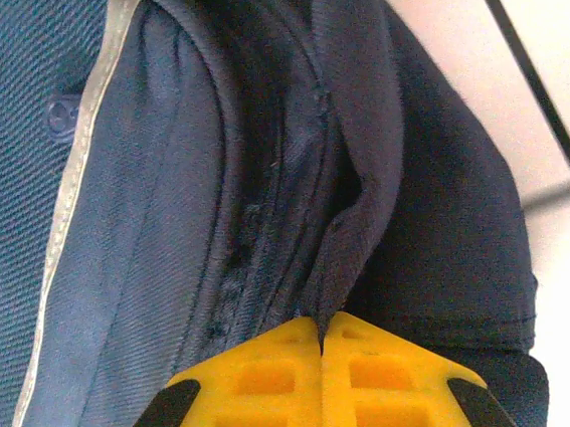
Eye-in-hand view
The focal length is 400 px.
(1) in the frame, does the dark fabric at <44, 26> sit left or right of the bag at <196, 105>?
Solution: left
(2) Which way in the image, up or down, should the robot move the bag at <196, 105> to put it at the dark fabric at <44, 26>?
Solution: up
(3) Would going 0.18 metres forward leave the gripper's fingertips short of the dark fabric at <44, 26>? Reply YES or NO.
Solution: NO
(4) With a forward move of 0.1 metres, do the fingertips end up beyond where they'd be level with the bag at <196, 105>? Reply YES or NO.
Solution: YES
